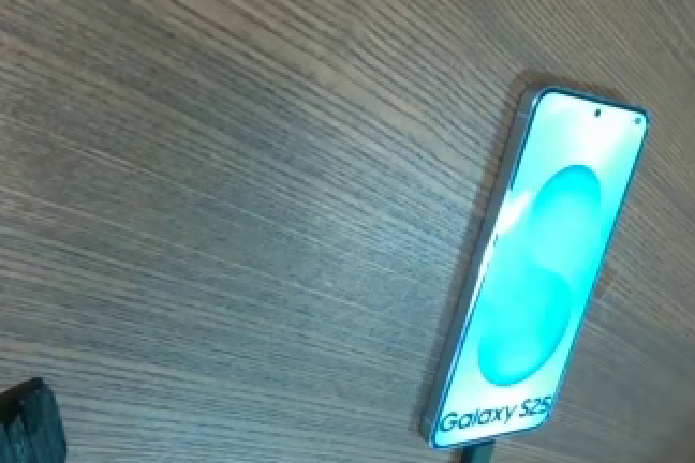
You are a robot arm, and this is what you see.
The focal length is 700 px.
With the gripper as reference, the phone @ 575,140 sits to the right.
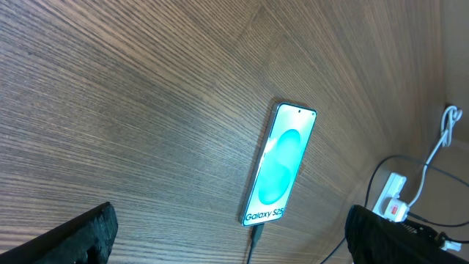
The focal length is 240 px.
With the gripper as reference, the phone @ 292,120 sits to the right.
